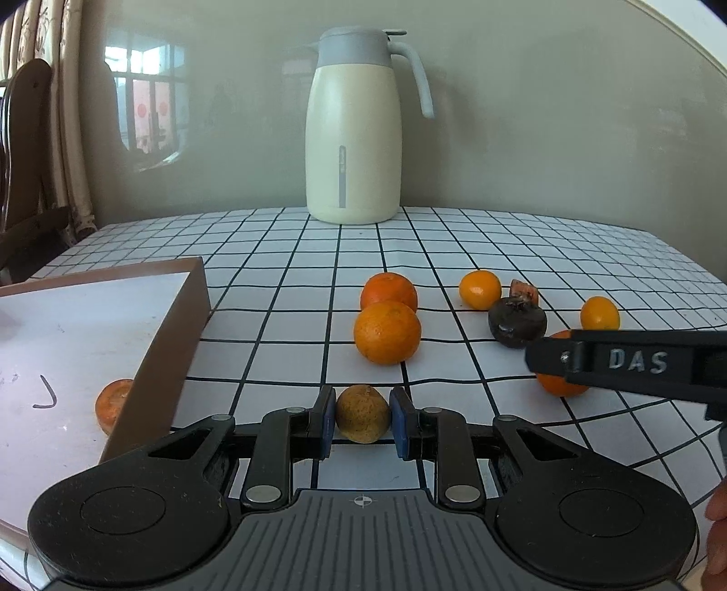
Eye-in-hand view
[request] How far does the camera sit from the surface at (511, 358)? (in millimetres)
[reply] Maybe 206mm.
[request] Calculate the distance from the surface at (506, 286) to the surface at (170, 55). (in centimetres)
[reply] My estimate is 64.2cm.
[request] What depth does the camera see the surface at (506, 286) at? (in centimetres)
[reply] The depth is 29.5cm.
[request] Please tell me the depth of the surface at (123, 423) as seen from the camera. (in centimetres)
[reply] The camera is 10.3cm from the surface at (123, 423).
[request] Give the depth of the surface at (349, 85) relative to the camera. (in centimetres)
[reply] The depth is 34.3cm.
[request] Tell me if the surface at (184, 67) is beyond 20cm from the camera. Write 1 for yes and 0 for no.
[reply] 1
